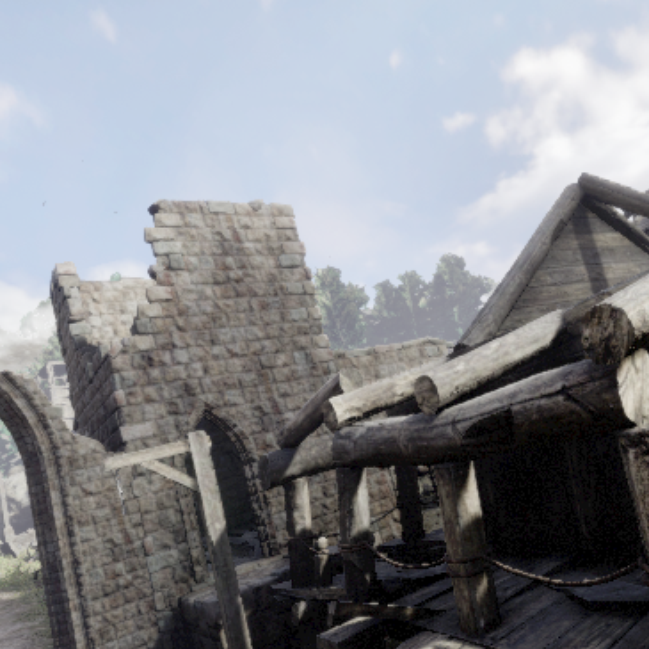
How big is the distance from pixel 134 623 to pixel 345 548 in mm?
7172

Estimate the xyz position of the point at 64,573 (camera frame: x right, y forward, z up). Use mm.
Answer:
(-5210, 11644, -5063)

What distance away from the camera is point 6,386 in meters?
12.4

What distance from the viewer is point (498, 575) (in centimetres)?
702

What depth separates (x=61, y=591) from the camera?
11.7 meters

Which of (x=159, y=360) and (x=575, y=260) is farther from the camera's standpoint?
(x=159, y=360)

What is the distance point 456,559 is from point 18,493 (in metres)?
46.2

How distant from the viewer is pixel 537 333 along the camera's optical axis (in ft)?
21.8

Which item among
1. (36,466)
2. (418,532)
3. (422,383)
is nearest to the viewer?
(422,383)

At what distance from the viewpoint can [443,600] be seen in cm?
659

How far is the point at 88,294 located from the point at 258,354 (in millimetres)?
7442

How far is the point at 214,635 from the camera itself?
10.8m

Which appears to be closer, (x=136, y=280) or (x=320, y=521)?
(x=320, y=521)

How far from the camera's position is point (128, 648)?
11.9m

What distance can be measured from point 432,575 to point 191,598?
6363 millimetres

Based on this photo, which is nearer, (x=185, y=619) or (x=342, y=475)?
(x=342, y=475)

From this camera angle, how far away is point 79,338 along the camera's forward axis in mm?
16782

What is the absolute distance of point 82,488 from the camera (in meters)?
12.5

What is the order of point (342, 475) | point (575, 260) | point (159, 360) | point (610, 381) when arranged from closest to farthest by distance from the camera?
point (610, 381) < point (342, 475) < point (575, 260) < point (159, 360)

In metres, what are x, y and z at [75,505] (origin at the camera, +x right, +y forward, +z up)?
(-5.25, 12.31, -3.89)

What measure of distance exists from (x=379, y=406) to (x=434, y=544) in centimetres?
339

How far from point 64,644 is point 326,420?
8.12 meters

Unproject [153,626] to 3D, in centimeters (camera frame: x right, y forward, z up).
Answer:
(-364, 1220, -654)
